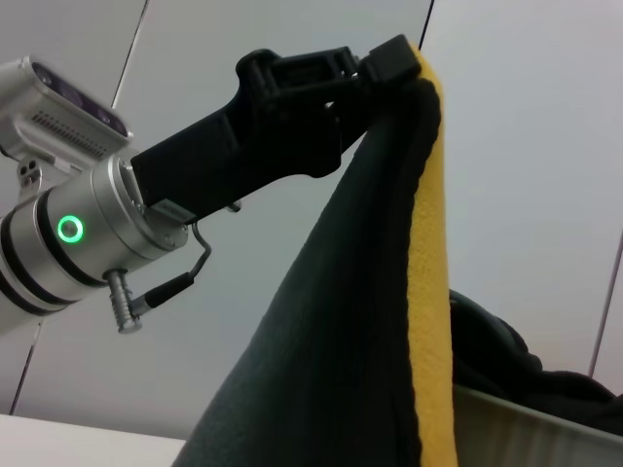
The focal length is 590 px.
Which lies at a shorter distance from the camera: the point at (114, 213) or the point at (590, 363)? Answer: the point at (114, 213)
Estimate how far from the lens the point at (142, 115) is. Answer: 706 mm
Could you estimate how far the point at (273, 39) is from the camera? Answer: 788 mm
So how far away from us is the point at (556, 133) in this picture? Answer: 694 mm
